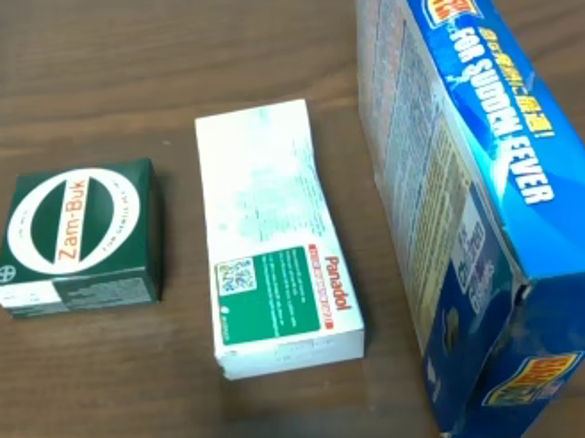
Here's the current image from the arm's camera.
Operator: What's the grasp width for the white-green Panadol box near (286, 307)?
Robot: 4.7 cm
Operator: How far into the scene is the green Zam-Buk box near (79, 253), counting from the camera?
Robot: 22.7 cm
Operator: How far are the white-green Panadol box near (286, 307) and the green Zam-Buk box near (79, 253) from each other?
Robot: 8.5 cm
